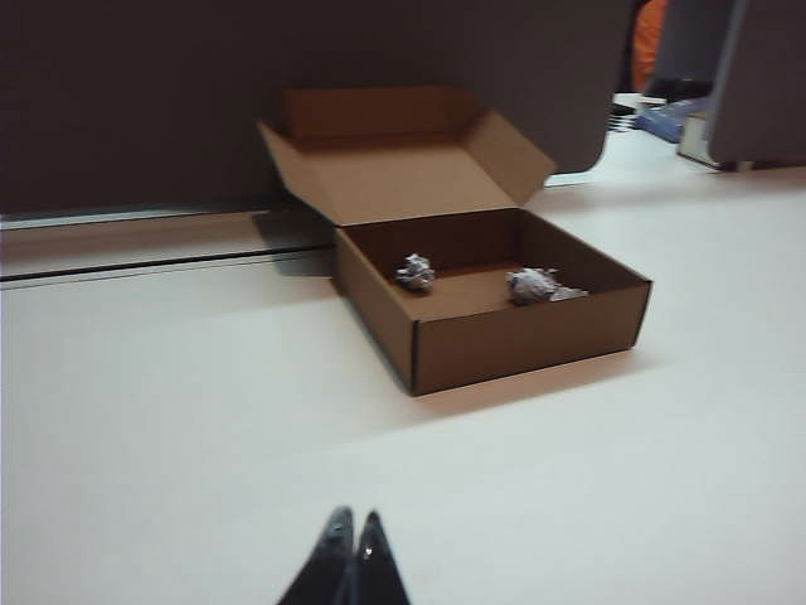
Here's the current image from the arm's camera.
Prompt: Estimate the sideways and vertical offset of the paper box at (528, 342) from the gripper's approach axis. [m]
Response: right: 0.092m, then down: 0.153m

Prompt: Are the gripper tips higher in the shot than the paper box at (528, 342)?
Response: no

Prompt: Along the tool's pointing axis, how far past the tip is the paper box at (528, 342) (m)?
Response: 0.297m

